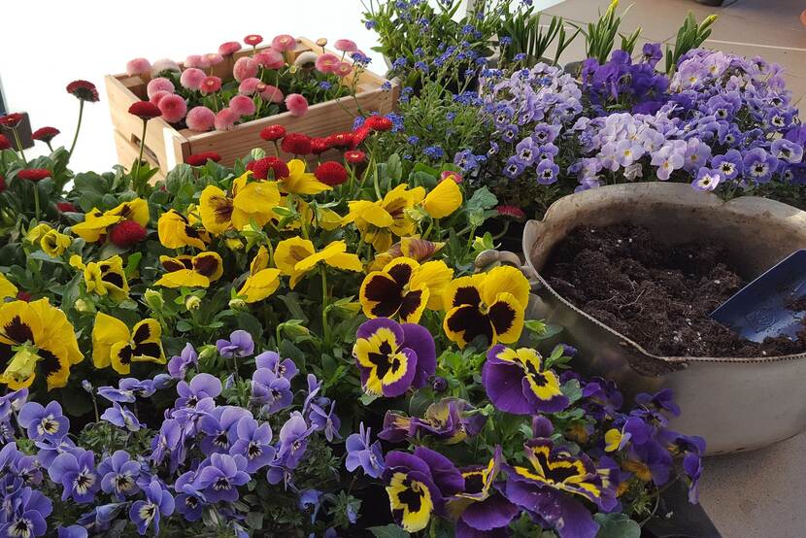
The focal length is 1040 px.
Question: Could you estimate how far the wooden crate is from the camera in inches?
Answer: 41.3 inches

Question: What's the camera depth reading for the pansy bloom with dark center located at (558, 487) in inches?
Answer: 23.9 inches

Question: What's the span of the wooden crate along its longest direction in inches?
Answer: 12.0 inches

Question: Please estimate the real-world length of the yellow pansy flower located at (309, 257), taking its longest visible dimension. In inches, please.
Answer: 2.4 inches

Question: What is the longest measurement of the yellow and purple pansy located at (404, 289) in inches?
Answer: 2.6 inches

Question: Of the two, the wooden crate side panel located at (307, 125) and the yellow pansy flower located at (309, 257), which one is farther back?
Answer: The wooden crate side panel

